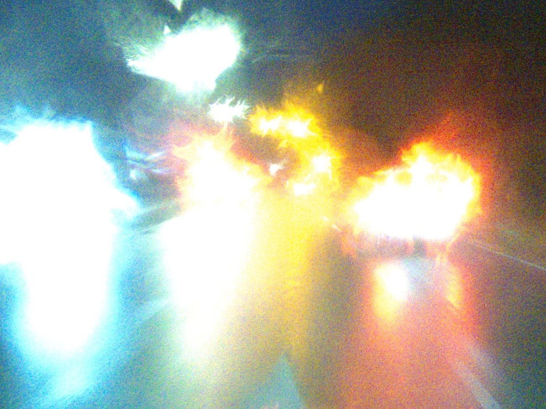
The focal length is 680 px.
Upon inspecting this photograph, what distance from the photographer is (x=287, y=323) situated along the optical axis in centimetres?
758

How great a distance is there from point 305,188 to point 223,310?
41528 mm

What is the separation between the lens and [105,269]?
71.3ft

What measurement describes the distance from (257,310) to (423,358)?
2697mm

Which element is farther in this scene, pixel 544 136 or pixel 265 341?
pixel 544 136

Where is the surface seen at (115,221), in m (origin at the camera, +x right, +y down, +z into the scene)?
(-4.96, 0.52, 21.92)

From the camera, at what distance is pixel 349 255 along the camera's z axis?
14.3m

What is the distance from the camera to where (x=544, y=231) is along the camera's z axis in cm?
1550

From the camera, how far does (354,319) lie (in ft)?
25.6

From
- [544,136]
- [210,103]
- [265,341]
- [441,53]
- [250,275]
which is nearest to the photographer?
[265,341]

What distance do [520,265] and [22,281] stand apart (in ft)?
31.1

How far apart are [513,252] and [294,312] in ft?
25.7

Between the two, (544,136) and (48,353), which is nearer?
(48,353)

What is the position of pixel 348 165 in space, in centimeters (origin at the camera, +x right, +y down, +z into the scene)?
(162, -80, 1430)

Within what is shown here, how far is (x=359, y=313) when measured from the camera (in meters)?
8.15

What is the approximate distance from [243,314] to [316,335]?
1.26 meters

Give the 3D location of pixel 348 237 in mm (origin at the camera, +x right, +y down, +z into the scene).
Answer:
(1632, 674, 14487)

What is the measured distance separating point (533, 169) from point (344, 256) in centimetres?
612

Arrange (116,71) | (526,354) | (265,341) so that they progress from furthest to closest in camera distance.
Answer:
(116,71)
(265,341)
(526,354)

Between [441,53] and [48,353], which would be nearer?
[48,353]

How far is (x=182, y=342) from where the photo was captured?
271 inches

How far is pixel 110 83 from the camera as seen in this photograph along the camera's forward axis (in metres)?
21.5

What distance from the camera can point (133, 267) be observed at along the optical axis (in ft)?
71.7
